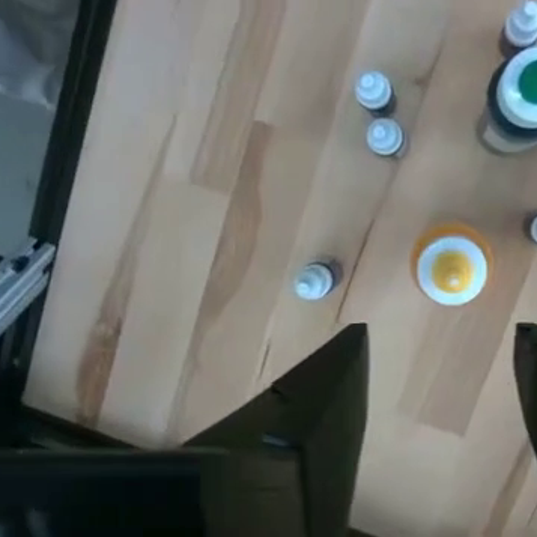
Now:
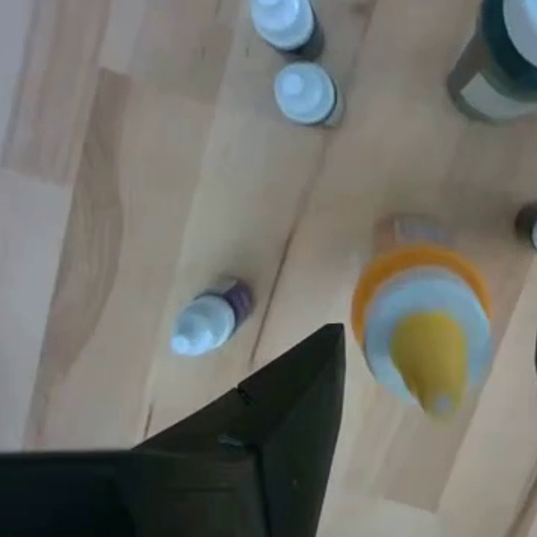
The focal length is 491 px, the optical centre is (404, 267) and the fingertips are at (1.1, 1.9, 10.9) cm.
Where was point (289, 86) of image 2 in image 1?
[376, 133]
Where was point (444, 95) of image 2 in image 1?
[475, 137]
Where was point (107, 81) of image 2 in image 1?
[258, 129]
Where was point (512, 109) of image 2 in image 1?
[514, 147]
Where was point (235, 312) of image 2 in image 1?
[333, 276]
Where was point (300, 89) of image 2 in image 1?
[382, 135]
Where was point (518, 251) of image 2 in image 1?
[526, 244]
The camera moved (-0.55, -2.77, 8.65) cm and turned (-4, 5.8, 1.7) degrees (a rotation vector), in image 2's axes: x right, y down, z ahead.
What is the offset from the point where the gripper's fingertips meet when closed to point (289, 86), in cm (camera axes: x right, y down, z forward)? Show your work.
Match in image 1: (376, 133)
Lens distortion: small
With the camera's turn undone = (376, 133) rotated by (4, -5.8, -1.7) degrees = (320, 95)
Parallax in x = 320 - 289 = 31 px
Pixels from centre = 320 - 404 = -84 px
Depth = (focal length * move right - pixels from centre * move ahead) / parallax = (491 * (-0.55) - (-84) * 8.65) / 31 = (-270.05 - (-726.6)) / 31 = 456.55 / 31 = 14.7 cm
Right of the camera = (x - centre x) * depth / focal length = (289 - 404) * 14.7 / 491 = -3.4 cm
Down from the camera = (y - centre y) * depth / focal length = (86 - 267) * 14.7 / 491 = -5.4 cm
From the fingertips = (right, down, depth) - fingertips = (-3.4, -5.4, 14.7) - (1.1, 1.9, 10.9) = (-4.5, -7.3, 3.8) cm
Would closing now pinch that exact spot? no
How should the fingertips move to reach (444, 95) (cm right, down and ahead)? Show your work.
Match in image 1: (475, 137)
Lens distortion: small
With the camera's turn undone = (475, 137) rotated by (4, -5.8, -1.7) degrees = (421, 100)
Parallax in x = 421 - 444 = -23 px
Pixels from centre = 421 - 404 = 17 px
Depth = (focal length * move right - pixels from centre * move ahead) / parallax = (491 * (-0.55) - 17 * 8.65) / (-23) = (-270.05 - 147.05) / (-23) = -417.1 / (-23) = 18.1 cm
Right of the camera = (x - centre x) * depth / focal length = (444 - 404) * 18.1 / 491 = 1.5 cm
Down from the camera = (y - centre y) * depth / focal length = (95 - 267) * 18.1 / 491 = -6.3 cm
From the fingertips = (right, down, depth) - fingertips = (1.5, -6.3, 18.1) - (1.1, 1.9, 10.9) = (0.4, -8.2, 7.2) cm
Would closing now pinch that exact spot? no
